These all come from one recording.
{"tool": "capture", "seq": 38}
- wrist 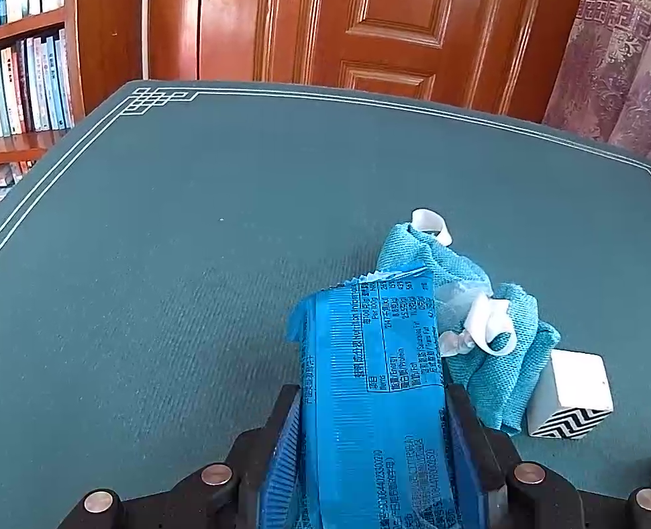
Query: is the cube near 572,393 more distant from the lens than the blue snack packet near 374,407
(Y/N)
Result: Y
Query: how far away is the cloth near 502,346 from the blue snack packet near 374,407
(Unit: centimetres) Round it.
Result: 5 cm
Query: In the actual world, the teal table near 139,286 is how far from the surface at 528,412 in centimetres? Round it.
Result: 21 cm
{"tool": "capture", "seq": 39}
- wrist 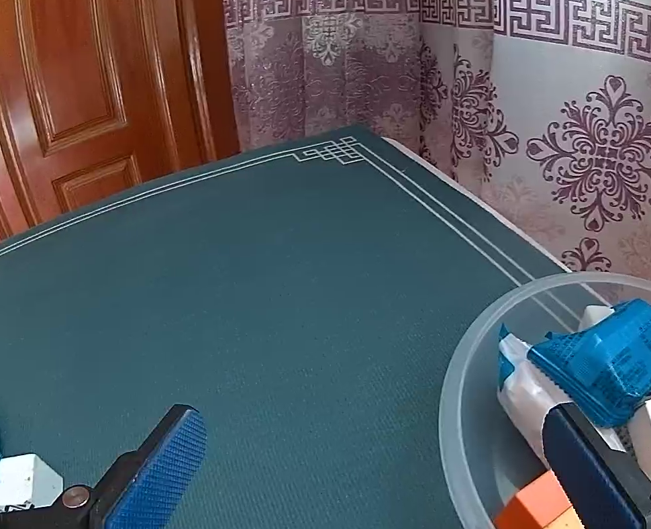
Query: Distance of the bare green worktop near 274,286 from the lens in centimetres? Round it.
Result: 30 cm
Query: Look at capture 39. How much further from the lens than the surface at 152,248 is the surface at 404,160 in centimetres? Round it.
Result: 10 cm
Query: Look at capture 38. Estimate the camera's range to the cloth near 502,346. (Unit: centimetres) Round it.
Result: 13 cm
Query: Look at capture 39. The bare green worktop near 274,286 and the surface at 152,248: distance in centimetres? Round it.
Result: 14 cm
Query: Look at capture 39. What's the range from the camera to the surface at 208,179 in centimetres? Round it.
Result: 45 cm
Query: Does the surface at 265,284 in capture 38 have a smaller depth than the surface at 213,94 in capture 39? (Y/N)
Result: Y
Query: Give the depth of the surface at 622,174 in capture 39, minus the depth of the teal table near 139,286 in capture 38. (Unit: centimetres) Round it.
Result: 8 cm
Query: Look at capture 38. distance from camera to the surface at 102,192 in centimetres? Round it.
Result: 27 cm
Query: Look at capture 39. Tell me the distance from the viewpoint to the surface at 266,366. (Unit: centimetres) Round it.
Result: 24 cm
